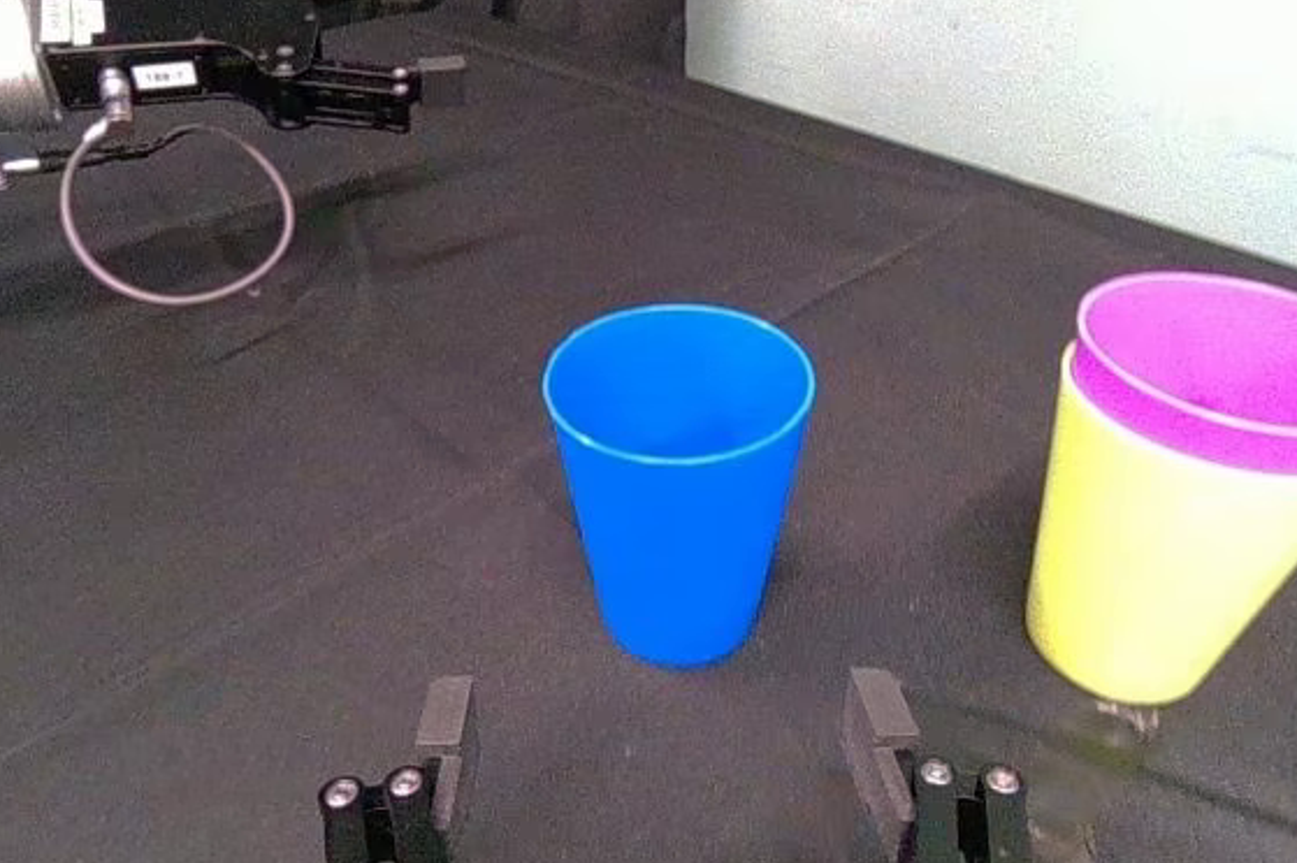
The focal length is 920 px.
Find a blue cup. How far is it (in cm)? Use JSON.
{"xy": [680, 490], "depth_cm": 19.8}
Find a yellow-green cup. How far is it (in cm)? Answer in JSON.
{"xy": [1140, 560], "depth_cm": 20.0}
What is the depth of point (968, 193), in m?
0.47
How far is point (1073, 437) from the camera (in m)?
0.20
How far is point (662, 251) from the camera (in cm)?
44.3
